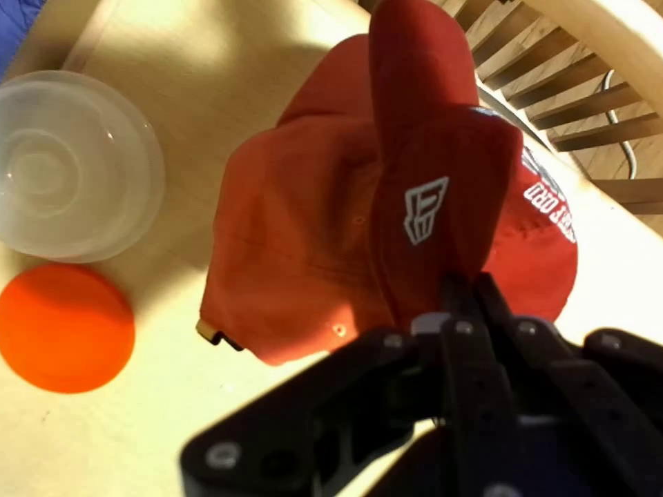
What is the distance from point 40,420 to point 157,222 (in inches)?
11.39

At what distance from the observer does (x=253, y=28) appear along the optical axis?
536mm

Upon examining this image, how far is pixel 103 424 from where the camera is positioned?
64.7cm

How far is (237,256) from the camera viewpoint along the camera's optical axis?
0.966 feet

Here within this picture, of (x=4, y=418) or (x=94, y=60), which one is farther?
(x=4, y=418)

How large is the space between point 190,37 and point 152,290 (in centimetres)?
28.3

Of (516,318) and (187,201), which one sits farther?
(187,201)

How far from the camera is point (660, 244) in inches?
22.16

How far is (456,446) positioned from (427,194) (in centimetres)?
10.2

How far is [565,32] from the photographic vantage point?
489 mm

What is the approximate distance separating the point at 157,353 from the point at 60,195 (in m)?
0.21

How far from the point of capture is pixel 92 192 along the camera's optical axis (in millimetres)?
538

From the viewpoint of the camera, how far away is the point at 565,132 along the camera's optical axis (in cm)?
73.9

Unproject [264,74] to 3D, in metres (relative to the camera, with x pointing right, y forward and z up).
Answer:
(-0.070, 0.545, 0.185)

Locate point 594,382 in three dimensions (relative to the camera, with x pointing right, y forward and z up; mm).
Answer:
(51, 94, -26)

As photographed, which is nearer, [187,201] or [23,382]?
[187,201]

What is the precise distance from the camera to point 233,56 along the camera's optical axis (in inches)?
21.40

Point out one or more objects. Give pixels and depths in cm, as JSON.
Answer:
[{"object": "orange disc", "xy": [63, 327], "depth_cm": 60.8}, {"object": "translucent bowl", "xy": [59, 166], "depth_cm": 52.7}]
